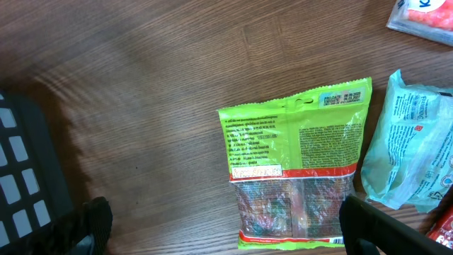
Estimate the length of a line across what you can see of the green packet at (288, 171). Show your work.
Physical size ≈ 12.3 cm
Opposite edges: (230, 180), (357, 161)
Size in the image = √((357 - 230)² + (180 - 161)²) = 128 px
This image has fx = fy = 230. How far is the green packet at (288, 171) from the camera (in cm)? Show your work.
Distance = focal length · physical size / size in the image = 230 · 12.3 / 128 = 22.1 cm
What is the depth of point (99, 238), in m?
0.087
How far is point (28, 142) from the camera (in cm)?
24.5
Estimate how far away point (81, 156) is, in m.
0.283
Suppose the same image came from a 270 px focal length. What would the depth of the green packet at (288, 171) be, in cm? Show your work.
Distance = focal length · physical size / size in the image = 270 · 12.3 / 128 = 25.9 cm
